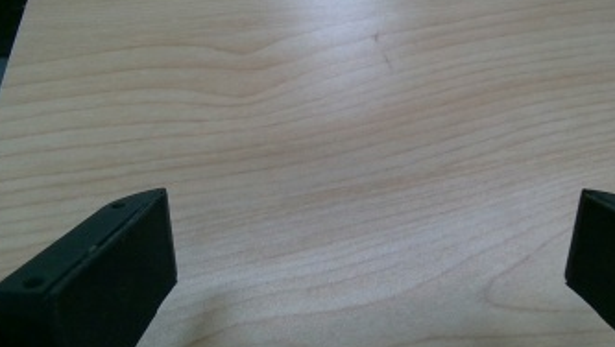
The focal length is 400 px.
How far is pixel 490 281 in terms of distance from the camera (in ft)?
0.372

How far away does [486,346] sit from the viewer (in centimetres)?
10.4

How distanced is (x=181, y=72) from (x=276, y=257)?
88 mm

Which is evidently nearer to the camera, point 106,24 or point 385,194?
point 385,194

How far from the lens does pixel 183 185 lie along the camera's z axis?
134 millimetres

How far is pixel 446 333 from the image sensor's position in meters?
0.106

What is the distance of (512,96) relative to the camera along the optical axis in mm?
154

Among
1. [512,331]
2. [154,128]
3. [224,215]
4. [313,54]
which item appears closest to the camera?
[512,331]

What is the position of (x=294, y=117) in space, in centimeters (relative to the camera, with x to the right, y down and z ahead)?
(-0.4, -2.1, 15.0)

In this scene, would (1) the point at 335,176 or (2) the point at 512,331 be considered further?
(1) the point at 335,176

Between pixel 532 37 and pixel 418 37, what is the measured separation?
2.08 inches

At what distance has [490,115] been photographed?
149mm

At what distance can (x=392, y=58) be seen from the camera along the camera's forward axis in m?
0.168

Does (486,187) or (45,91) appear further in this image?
(45,91)

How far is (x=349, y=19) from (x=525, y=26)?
0.268 ft

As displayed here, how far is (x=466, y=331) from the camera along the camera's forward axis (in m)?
0.106

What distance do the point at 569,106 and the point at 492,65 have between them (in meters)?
0.035

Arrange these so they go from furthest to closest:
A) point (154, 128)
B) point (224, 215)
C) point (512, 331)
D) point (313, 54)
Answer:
point (313, 54) → point (154, 128) → point (224, 215) → point (512, 331)

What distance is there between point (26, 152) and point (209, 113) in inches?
2.44

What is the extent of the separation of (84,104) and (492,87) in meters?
0.158

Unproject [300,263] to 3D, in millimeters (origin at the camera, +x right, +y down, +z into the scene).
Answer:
(-2, 26, 118)

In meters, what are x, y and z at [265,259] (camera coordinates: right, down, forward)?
(-0.012, 0.025, 0.119)

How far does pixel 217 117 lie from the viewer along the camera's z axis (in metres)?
0.150
